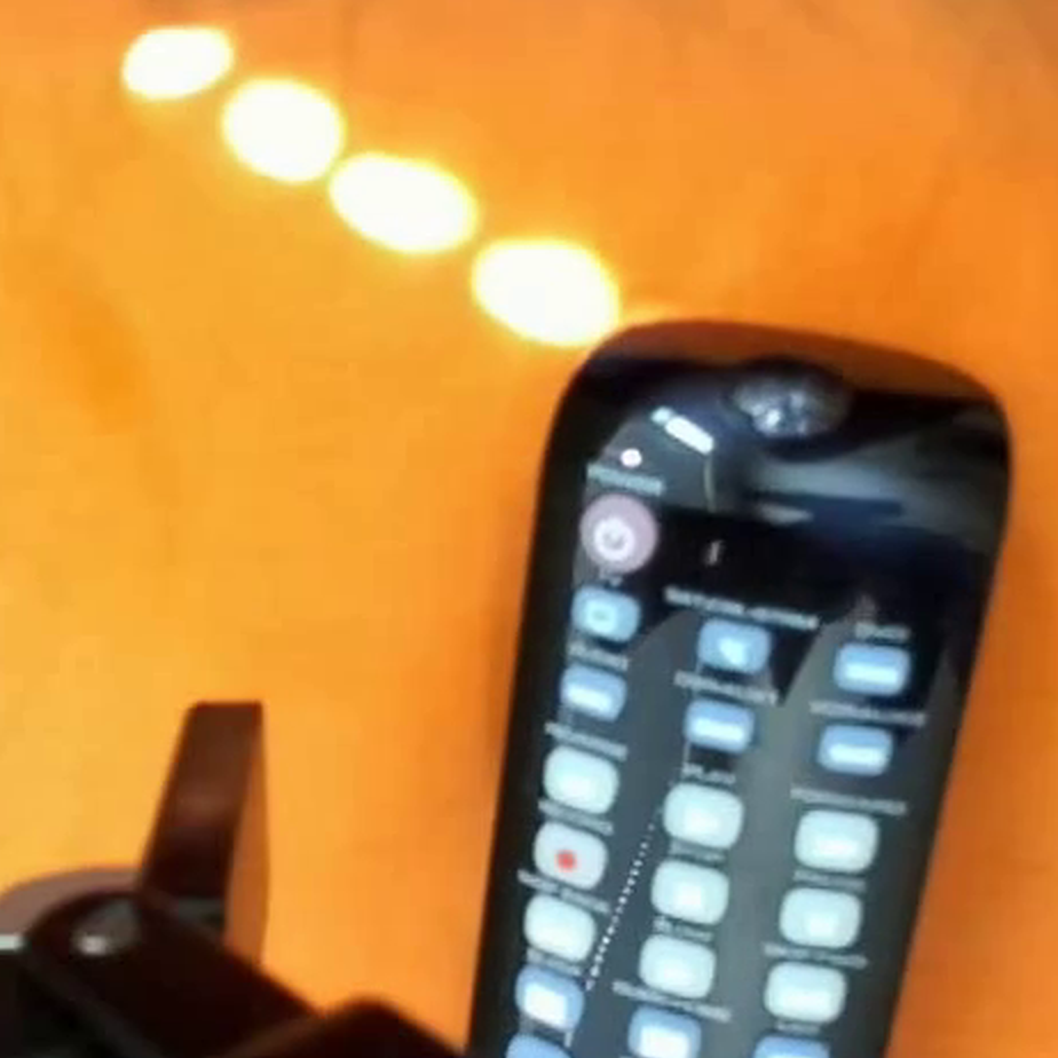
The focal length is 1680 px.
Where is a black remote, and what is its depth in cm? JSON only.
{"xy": [770, 520], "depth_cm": 17.0}
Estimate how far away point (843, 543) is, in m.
0.170
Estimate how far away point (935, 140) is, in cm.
19.2
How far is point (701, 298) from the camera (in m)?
0.192
